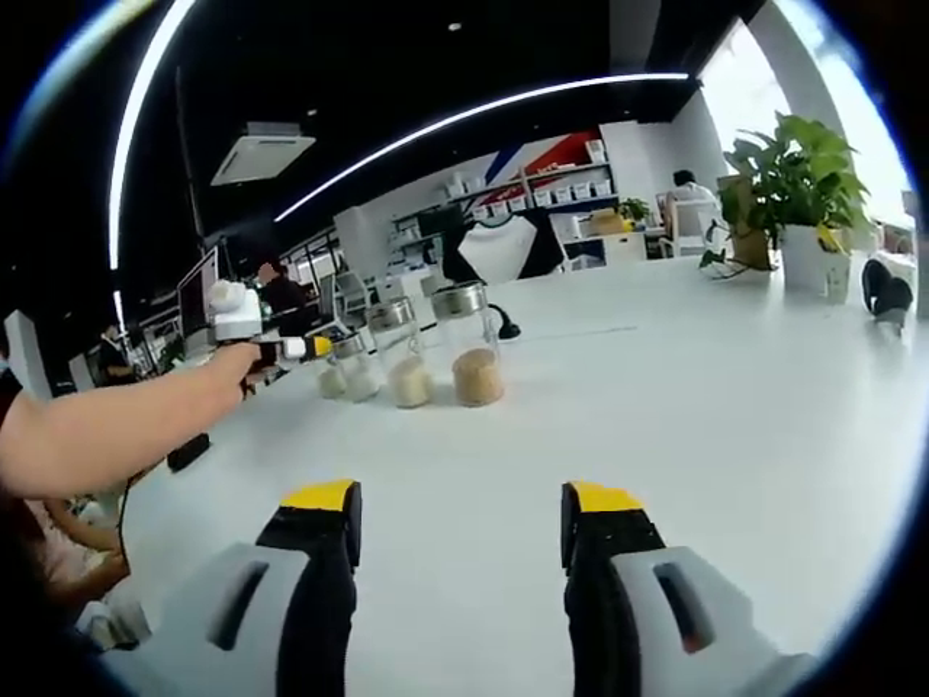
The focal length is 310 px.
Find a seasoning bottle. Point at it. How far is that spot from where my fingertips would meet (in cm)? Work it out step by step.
Where the fingertips would meet: pixel (485, 472), depth ≈ 12.8 cm
Seasoning bottle: pixel (459, 305), depth ≈ 29.3 cm
Forward = object depth - fingertip depth = 29.3 - 12.8 = 16.5 cm
Right of the fingertips ≈ -1.2 cm
Down from the fingertips ≈ -9.6 cm
Straight-line distance = sqrt(forward^2 + right^2 + down^2) = sqrt(16.5^2 + (-1.2)^2 + (-9.6)^2) = 19.1 cm
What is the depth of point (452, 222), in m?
3.680
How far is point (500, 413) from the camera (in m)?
0.301
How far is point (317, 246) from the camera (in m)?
5.760
